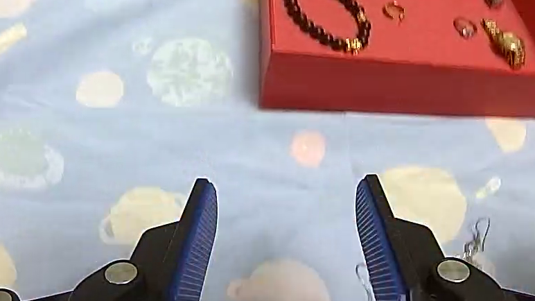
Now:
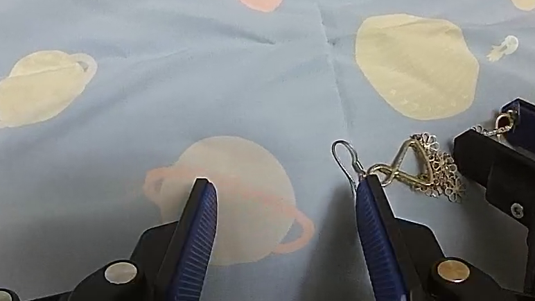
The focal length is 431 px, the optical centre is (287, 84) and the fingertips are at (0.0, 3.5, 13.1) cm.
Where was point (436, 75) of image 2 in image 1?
[433, 213]
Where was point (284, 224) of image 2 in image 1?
out of view
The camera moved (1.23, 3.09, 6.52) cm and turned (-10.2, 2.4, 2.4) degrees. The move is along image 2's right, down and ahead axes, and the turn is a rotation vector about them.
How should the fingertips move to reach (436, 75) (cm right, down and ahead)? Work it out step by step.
Match in image 1: (433, 213)
Lens distortion: too large to triangulate
Estimated depth ~ 16.4 cm
Right of the camera ~ 5.9 cm
Down from the camera ~ -0.4 cm
From the fingertips = (right, down, depth) - fingertips = (5.9, -0.4, 16.4) - (0.0, 3.5, 13.1) = (5.9, -3.9, 3.3) cm
Between the fingers? no
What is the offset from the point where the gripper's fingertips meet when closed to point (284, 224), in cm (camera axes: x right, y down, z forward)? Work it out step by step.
Match in image 1: out of view, so can't triangulate
Estimated depth ~ 12.7 cm
Right of the camera ~ -0.1 cm
Down from the camera ~ 4.3 cm
From the fingertips = (right, down, depth) - fingertips = (-0.1, 4.3, 12.7) - (0.0, 3.5, 13.1) = (-0.1, 0.8, -0.4) cm
Between the fingers? yes
